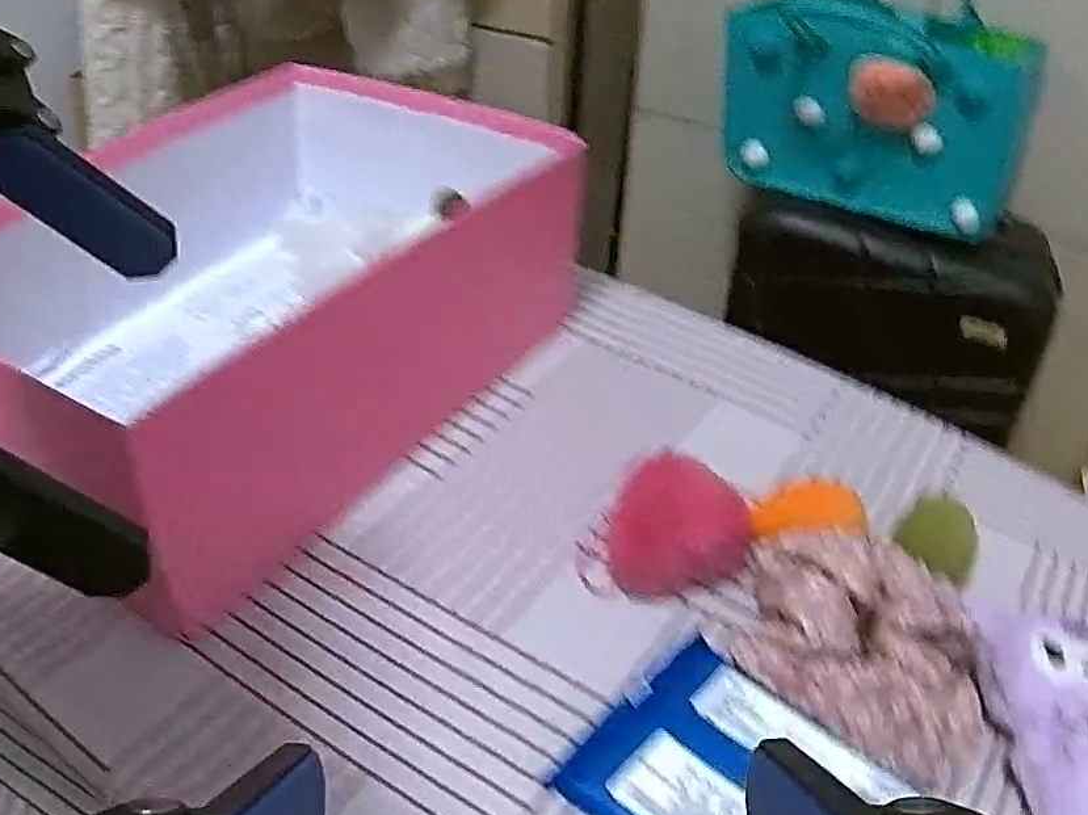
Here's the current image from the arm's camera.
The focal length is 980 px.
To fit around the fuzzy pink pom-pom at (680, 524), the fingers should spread 6 cm.
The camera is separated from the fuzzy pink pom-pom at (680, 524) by 37 cm.
